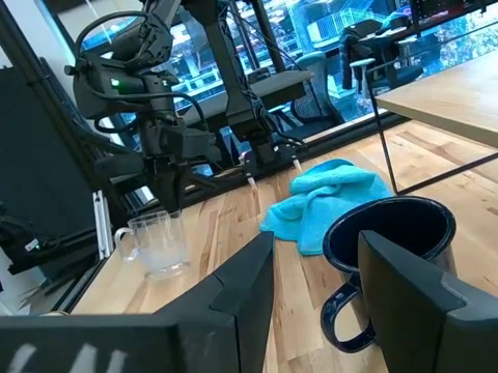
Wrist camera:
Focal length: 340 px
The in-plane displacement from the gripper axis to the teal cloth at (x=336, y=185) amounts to 6 centimetres to the right and 13 centimetres down.
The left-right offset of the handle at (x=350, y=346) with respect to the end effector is 4 centimetres to the right.
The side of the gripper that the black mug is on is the right.
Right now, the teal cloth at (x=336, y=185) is 43 centimetres from the gripper tips.
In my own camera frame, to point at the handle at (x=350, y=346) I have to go down.
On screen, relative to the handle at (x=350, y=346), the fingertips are higher.
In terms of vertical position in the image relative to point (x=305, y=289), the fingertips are further up.
